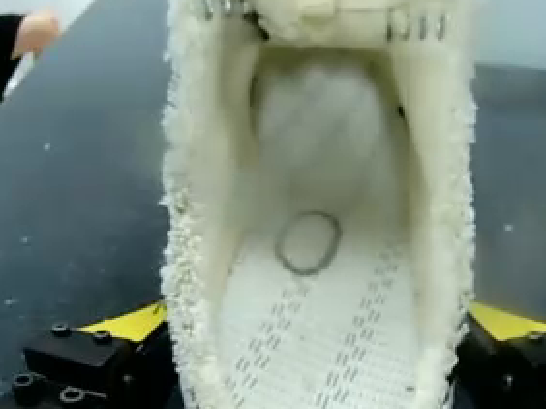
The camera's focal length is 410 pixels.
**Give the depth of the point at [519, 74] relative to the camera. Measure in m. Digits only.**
0.300

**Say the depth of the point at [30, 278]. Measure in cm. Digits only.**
14.1

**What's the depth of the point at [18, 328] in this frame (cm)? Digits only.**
12.4

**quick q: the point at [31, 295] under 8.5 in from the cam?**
Yep

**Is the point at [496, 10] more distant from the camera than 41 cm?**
Nope

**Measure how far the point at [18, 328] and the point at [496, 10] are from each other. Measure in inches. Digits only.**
14.9

